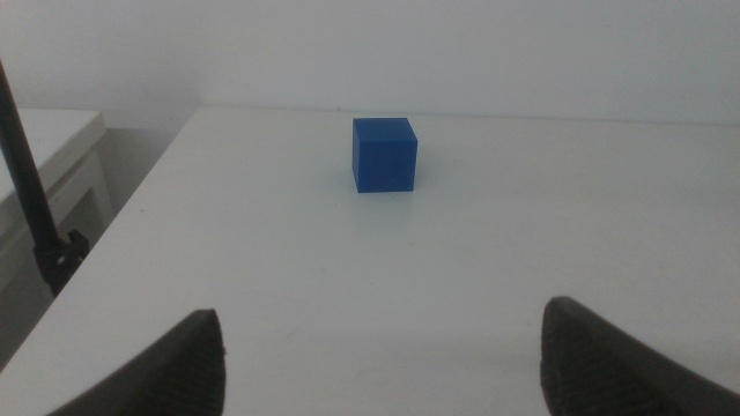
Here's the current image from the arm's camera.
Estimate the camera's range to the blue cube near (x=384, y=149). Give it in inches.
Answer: 17.5 inches
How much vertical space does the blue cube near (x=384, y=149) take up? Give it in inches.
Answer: 2.2 inches
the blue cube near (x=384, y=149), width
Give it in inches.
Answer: 2.1 inches
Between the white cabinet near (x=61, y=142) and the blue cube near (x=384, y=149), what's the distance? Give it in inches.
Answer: 13.2 inches
